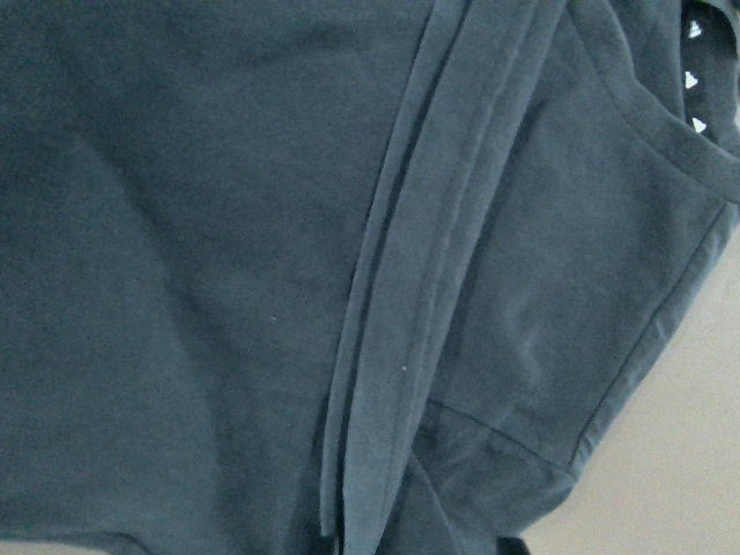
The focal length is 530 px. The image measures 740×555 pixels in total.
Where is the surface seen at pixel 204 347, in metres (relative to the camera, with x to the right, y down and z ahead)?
(-0.054, 0.023, 0.171)

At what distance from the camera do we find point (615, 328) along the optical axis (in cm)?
21.3

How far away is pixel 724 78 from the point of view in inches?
8.68

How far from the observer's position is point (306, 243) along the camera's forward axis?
0.178m

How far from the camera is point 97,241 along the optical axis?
160 millimetres

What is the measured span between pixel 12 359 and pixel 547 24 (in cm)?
20.5

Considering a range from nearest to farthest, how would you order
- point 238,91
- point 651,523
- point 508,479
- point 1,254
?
point 1,254
point 238,91
point 508,479
point 651,523

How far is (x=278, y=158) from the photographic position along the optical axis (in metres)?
0.175

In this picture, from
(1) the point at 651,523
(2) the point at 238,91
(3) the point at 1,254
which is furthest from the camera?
(1) the point at 651,523

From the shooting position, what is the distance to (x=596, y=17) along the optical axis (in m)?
0.202

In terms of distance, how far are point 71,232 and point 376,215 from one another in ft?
0.309

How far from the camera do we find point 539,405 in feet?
0.678

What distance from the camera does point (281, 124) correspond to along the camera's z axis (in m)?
0.175

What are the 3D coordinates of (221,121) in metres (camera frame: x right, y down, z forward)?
(-0.048, -0.049, 0.170)

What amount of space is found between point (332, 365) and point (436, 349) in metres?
0.037

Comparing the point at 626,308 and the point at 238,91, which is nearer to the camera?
the point at 238,91

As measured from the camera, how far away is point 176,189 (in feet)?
0.549

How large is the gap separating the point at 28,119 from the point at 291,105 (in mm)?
77

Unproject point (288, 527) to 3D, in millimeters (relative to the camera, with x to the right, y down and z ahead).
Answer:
(-28, 85, 180)

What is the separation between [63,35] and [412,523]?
193 millimetres

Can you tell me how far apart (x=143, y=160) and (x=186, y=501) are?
0.107 m

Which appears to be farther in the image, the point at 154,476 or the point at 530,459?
the point at 530,459

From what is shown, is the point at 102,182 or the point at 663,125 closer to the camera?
the point at 102,182
